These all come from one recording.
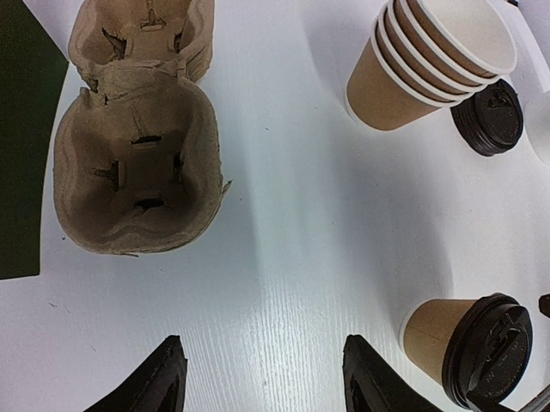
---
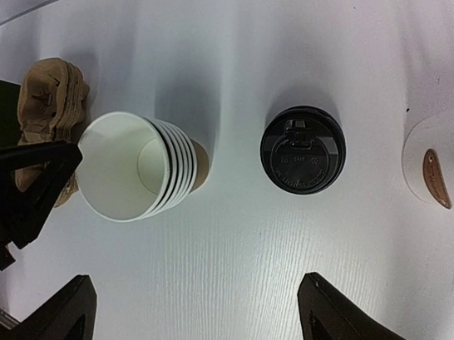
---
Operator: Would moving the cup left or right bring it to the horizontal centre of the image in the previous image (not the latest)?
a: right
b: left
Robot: b: left
